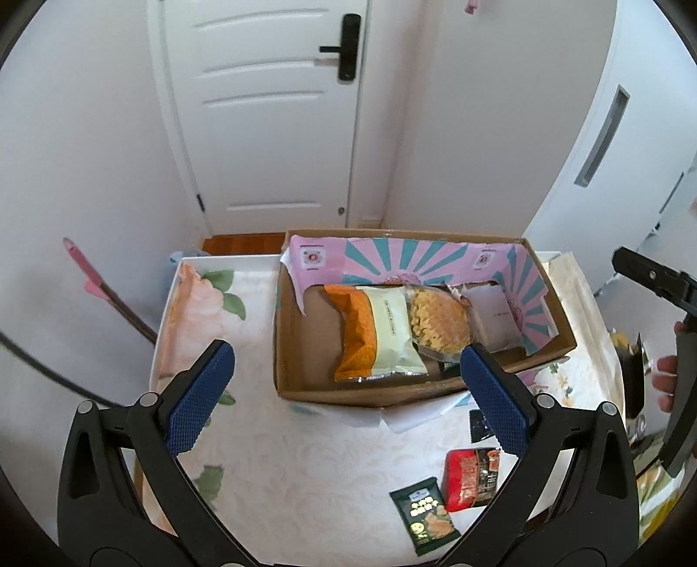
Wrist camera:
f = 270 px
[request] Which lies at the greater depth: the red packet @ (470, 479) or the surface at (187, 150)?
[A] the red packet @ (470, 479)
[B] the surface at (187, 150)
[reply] B
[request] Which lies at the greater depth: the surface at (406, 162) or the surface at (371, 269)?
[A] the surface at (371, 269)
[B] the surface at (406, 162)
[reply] B
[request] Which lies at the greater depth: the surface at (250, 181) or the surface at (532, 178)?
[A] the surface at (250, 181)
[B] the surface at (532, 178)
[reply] A
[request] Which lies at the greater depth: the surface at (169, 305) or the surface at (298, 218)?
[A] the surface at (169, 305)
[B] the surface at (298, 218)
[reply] B
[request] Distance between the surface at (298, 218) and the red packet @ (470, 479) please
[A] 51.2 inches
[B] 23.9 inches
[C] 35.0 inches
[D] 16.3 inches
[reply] A
